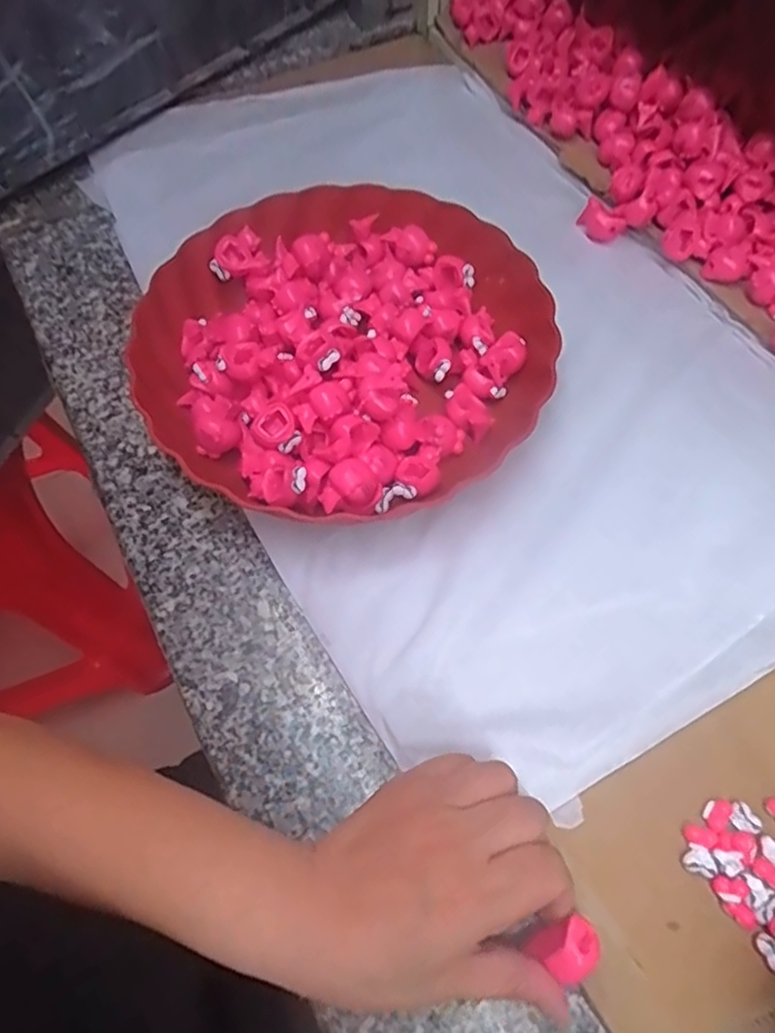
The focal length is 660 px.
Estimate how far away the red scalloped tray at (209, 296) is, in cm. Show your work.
Edge pixels: (127, 347), (562, 347)
True size ≈ 26.9 cm
Size in the image = 562 - 127 = 435 px
Distance = focal length × true size / size in the image = 660 × 26.9 / 435 = 40.8 cm
